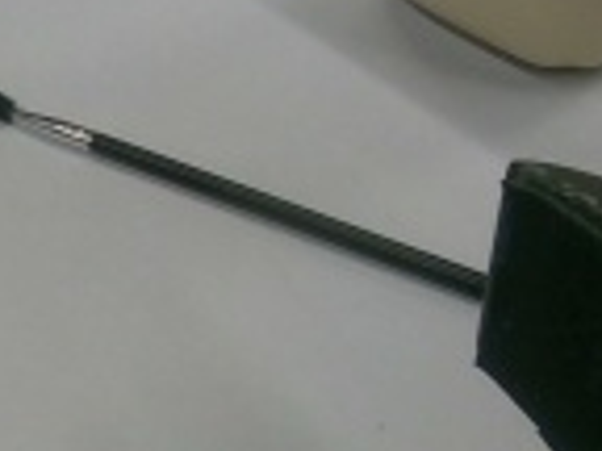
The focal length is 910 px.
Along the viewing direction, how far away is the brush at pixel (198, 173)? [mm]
243 mm
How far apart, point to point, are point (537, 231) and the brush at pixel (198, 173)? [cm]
15.0 cm
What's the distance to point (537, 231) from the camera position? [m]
0.103 m
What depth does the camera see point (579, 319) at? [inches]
3.9 in
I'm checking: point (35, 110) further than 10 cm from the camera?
Yes
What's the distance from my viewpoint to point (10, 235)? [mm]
231 mm
